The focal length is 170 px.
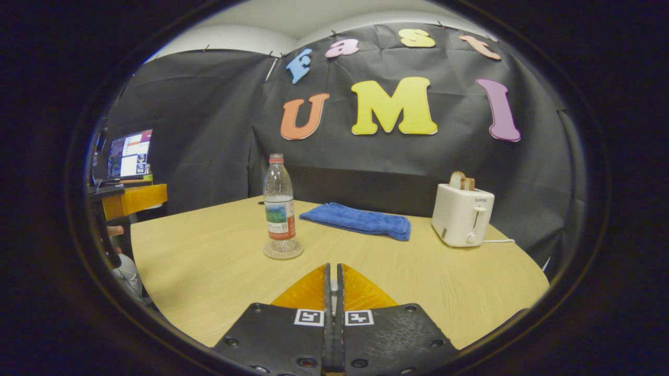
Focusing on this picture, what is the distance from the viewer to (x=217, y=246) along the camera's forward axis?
0.31m

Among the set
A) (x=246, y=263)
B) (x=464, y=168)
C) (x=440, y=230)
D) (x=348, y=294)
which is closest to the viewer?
(x=348, y=294)

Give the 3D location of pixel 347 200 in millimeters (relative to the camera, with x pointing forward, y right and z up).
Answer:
(738, 51, -38)

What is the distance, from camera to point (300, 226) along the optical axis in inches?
19.49

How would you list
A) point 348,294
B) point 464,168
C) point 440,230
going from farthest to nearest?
point 464,168 → point 440,230 → point 348,294

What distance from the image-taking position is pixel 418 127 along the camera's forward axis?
0.53 meters

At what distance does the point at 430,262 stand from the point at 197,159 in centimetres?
121.8

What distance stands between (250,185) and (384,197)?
0.88 m

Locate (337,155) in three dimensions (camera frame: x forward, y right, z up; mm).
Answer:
(733, 7, 191)

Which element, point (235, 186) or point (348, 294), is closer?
point (348, 294)

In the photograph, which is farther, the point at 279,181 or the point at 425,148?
the point at 425,148

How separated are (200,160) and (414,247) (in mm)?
1162

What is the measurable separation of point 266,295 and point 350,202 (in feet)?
1.92

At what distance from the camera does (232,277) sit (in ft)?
0.70

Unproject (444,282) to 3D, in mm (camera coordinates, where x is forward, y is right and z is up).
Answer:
(211, 196, -184)

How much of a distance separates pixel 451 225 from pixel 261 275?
445mm

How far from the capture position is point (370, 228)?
18.11 inches

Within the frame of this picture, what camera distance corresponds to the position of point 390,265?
0.29m

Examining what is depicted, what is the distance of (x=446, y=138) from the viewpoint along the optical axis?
48.0 centimetres

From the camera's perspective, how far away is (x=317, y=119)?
0.78m

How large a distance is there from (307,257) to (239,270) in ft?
0.48

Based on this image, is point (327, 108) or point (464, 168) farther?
point (327, 108)

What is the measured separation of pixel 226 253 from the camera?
28.8cm
